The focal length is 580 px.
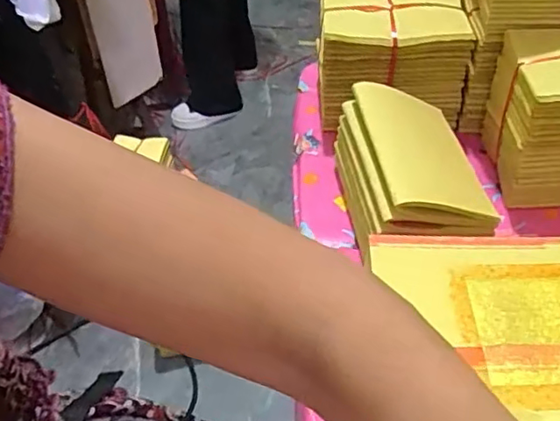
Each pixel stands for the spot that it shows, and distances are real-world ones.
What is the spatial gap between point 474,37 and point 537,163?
15.2cm

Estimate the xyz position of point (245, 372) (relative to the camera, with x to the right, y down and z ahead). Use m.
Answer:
(-0.012, 0.064, 0.236)

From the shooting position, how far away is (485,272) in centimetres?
44.9

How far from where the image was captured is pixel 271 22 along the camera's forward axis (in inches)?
96.32

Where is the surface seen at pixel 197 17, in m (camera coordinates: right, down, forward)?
(-0.259, -0.628, 1.900)

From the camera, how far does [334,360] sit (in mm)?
206

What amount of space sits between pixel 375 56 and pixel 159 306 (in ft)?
1.539

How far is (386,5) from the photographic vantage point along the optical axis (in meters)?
0.620

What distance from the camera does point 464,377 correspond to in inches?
8.47

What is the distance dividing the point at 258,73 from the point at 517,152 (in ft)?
5.234

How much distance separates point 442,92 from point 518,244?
0.231 metres

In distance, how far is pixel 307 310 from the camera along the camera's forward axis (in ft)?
0.684

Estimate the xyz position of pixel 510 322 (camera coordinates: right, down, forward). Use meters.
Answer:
(0.173, 0.083, 0.416)

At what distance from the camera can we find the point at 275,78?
6.580 feet

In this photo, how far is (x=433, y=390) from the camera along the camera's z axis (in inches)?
8.12

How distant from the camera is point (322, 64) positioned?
63.0 cm

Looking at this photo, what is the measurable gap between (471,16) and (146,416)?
528mm
